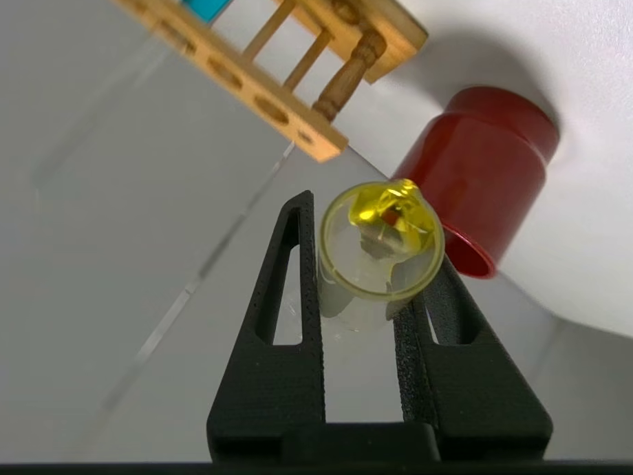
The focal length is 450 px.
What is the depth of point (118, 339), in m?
0.42
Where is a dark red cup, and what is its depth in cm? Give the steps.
Location: (480, 153)
Endpoints: (415, 144), (530, 206)
Size in pixels = √((530 − 415)² + (206 − 144)²) = 131 px
Physical size ≈ 7.4 cm
Distance from the camera = focal length × physical size / size in pixels = 450 × 7.4 / 131 = 25.4 cm
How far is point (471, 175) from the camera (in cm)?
23.9
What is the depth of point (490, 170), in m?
0.24
